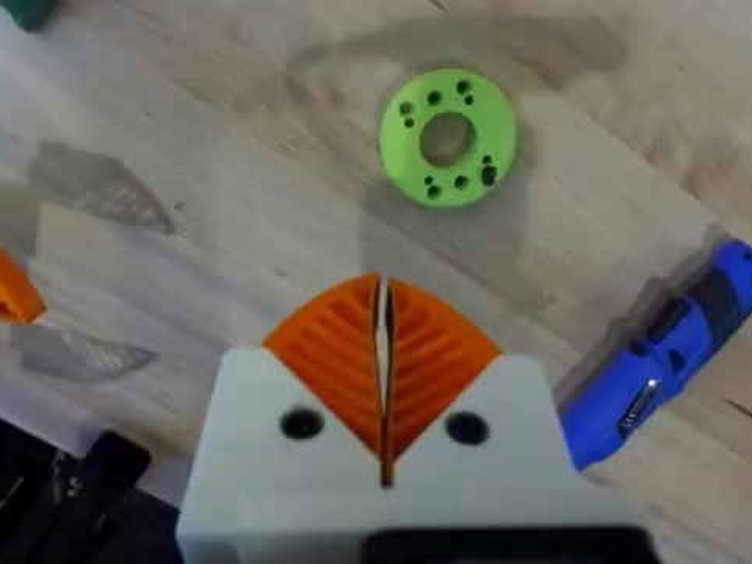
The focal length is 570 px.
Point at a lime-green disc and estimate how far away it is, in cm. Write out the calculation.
Position in the image: (450, 91)
Opposite edges: (379, 137), (516, 137)
Size in the image = 516 - 379 = 137 px
True size: about 8.9 cm
Depth = focal length * true size / size in the image = 570 * 8.9 / 137 = 37.0 cm
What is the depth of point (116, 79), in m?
0.384
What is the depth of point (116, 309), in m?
0.442
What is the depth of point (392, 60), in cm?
37.6
